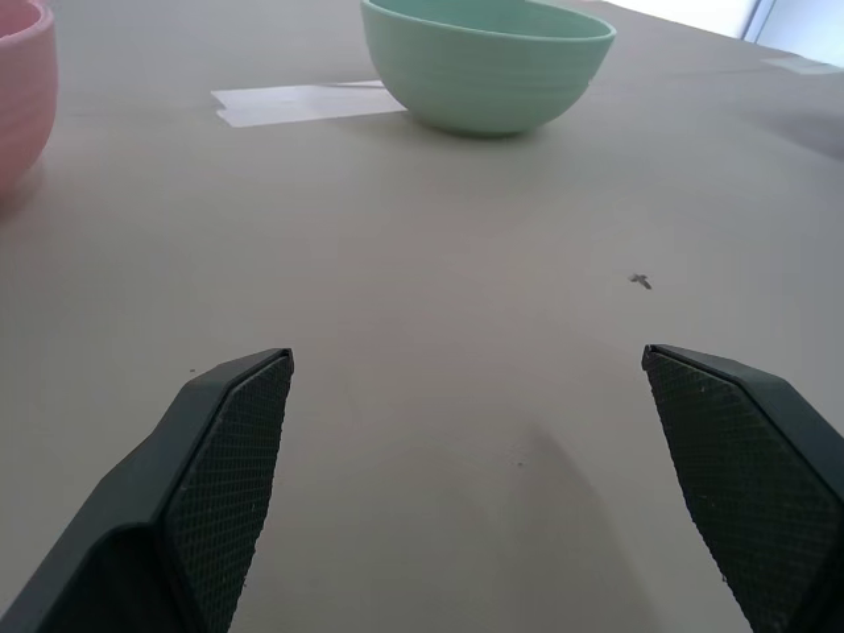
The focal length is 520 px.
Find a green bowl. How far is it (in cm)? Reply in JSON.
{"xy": [484, 61], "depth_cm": 25.0}
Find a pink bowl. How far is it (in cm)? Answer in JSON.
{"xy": [23, 83], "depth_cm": 17.5}
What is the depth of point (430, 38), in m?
0.248
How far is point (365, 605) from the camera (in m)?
0.093
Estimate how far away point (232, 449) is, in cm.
7.3
